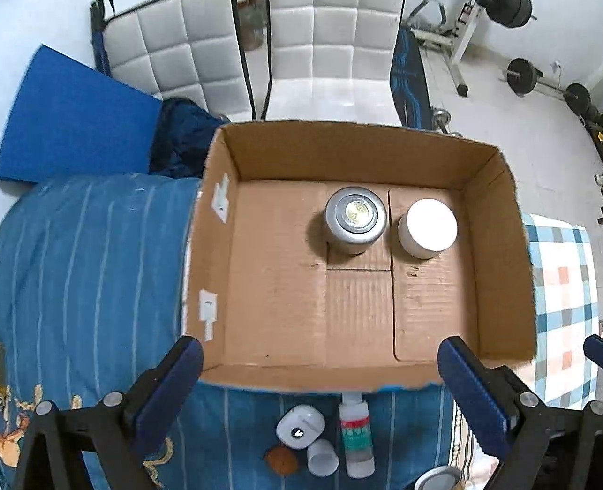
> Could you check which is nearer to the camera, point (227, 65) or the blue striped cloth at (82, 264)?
blue striped cloth at (82, 264)
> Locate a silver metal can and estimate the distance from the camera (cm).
(355, 219), 29.6 centimeters
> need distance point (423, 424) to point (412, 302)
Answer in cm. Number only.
15.5
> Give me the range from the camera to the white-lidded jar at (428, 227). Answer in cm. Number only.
30.4
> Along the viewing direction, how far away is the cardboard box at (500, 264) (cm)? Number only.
27.4
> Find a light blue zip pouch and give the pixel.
No light blue zip pouch in view.
